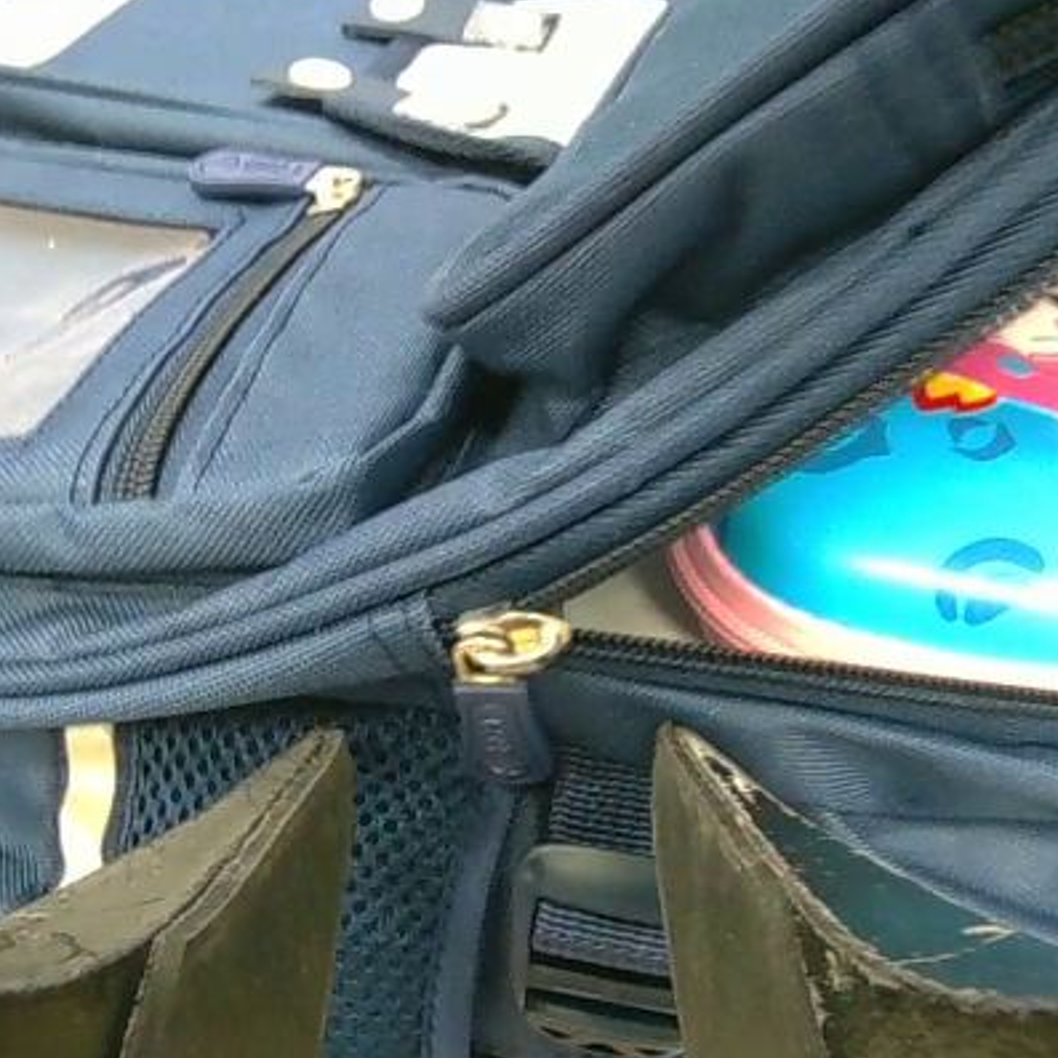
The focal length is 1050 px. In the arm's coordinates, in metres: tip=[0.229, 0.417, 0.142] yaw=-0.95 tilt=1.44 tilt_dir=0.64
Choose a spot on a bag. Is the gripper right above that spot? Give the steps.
Bag: at (214, 385)
Going straight down, the gripper lands at: (496, 752)
Gap right in the image ≈ -0.040 m
Gap up in the image ≈ 0.052 m
Image right, in the arm's axes = (cos(yaw), sin(yaw)) = (cos(-0.95), sin(-0.95)) = (0.582, -0.813)
Image up, in the arm's axes = (-sin(yaw), cos(yaw)) = (0.813, 0.582)
Move = gap right · image right + gap up · image up = -0.040 · (0.582, -0.813) + 0.052 · (0.813, 0.582) = (0.019, 0.063) m
New position = tip + move = (0.229, 0.417) + (0.019, 0.063) = (0.248, 0.480) m
Length of the move = √(0.019² + 0.063²) = 0.066 m
Lined up (within 0.02 m)? 0.066 ≥ 0.02, so no
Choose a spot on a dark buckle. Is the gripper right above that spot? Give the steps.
Dark buckle: at (595, 1008)
Going straight down, the gripper lands at: (496, 752)
Gap right in the image ≈ 0.010 m
Gap up in the image ≈ -0.028 m
Image right, in the arm's axes = (cos(yaw), sin(yaw)) = (cos(-0.95), sin(-0.95)) = (0.582, -0.813)
Image up, in the arm's axes = (-sin(yaw), cos(yaw)) = (0.813, 0.582)
Move = gap right · image right + gap up · image up = 0.010 · (0.582, -0.813) + (-0.028) · (0.813, 0.582) = (-0.017, -0.024) m
New position = tip + move = (0.229, 0.417) + (-0.017, -0.024) = (0.212, 0.393) m
Length of the move = √((-0.017)² + (-0.024)²) = 0.029 m
Lined up (within 0.02 m)? 0.029 ≥ 0.02, so no
